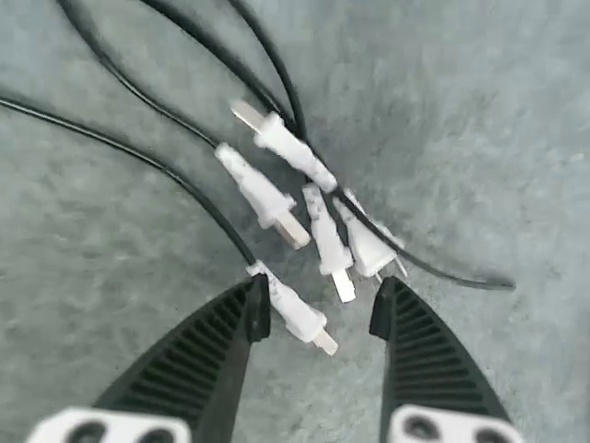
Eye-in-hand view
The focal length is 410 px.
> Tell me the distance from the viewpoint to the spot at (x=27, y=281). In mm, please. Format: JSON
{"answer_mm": 165}
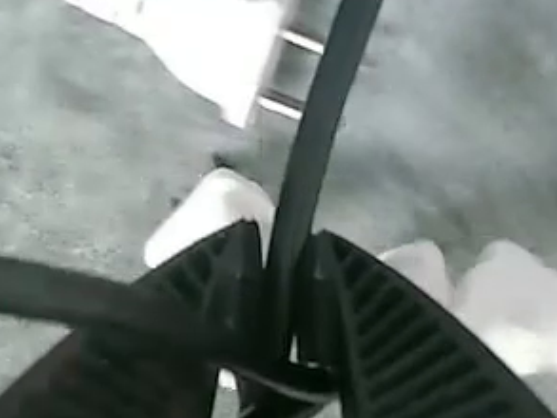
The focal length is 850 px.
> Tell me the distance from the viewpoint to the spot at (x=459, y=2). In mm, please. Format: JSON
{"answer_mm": 143}
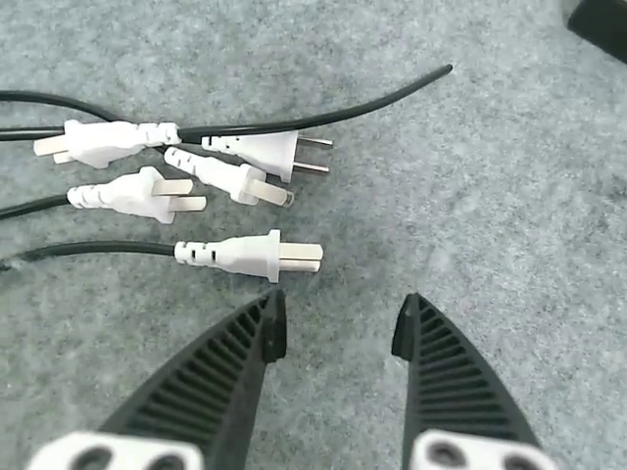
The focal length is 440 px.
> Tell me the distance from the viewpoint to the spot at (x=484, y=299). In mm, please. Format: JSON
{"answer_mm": 178}
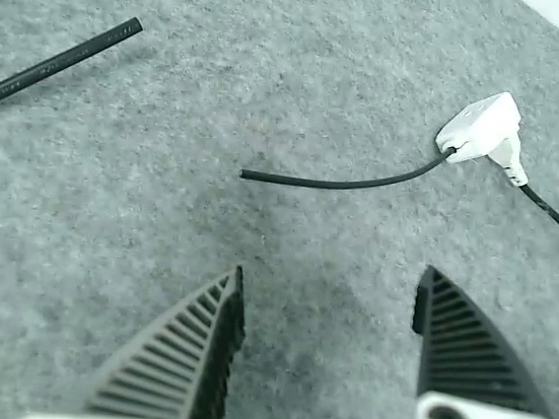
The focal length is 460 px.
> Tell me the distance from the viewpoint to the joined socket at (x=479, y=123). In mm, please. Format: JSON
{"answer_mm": 249}
